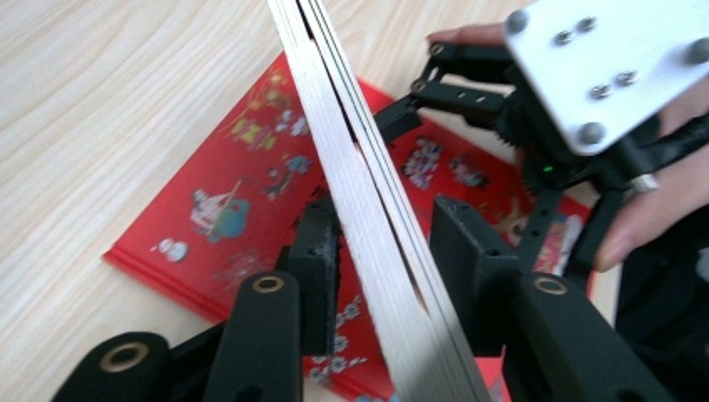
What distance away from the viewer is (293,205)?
0.202 metres

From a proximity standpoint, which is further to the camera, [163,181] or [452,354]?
[163,181]

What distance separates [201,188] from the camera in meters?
0.195

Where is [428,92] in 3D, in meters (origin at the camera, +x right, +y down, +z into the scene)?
(0.039, -0.057, 0.191)

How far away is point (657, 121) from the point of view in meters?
0.126

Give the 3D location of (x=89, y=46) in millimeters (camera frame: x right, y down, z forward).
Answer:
(-168, -98, 228)

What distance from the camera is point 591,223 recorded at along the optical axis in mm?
152

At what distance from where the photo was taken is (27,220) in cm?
18.3

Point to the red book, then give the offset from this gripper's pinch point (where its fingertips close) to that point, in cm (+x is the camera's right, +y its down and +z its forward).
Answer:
(218,208), offset (-8.2, -0.4, 7.9)

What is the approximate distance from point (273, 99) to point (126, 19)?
0.120 m

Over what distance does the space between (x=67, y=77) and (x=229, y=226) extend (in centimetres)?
14.1

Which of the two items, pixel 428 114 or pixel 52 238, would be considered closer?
pixel 52 238

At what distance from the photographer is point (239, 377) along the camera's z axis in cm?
4.9

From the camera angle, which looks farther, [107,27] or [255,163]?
[107,27]

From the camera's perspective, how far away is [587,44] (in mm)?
110

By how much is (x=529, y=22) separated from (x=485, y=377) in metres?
0.166

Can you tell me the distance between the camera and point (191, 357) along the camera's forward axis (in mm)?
61

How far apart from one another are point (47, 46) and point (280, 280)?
0.256 metres
